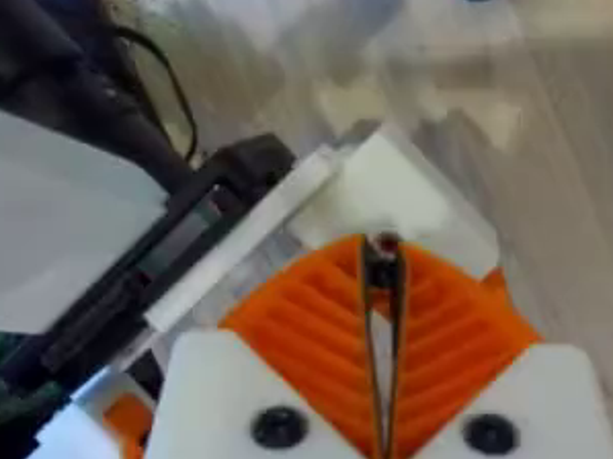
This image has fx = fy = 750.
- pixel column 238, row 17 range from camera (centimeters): 40
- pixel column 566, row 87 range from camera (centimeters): 36
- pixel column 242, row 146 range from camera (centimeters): 22
